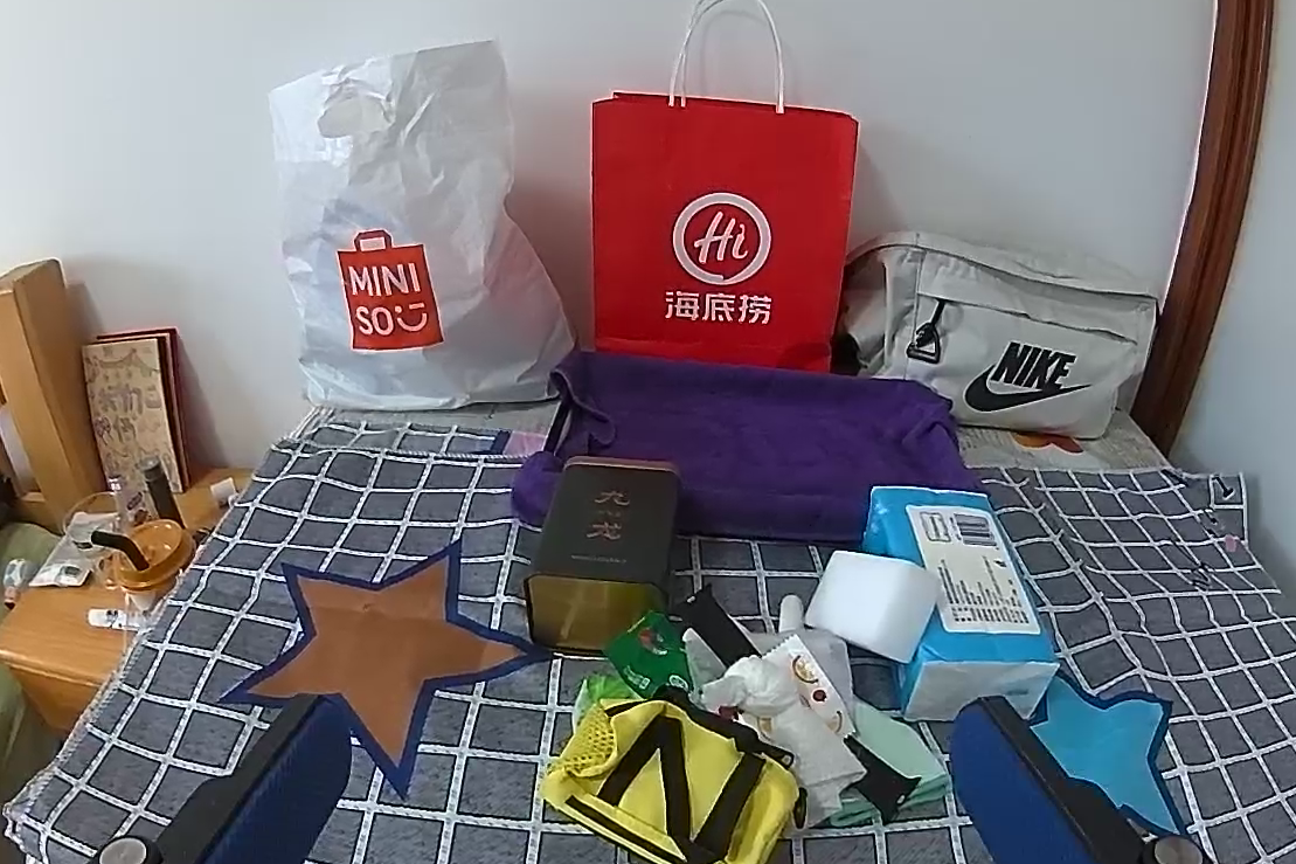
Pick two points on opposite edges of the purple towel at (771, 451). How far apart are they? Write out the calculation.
Physical size ≈ 34.3 cm
Edge pixels: (550, 437), (963, 464)
Apparent size = √((963 − 550)² + (464 − 437)²) = 414 px
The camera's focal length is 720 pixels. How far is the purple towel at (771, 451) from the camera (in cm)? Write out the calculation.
Distance = focal length × physical size ÷ apparent size = 720 × 34.3 ÷ 414 = 59.7 cm
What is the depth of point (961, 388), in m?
0.644
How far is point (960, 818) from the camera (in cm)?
32.7
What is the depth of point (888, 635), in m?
0.359
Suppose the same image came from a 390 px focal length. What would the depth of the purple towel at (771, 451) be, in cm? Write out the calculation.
Distance = focal length × physical size ÷ apparent size = 390 × 34.3 ÷ 414 = 32.3 cm
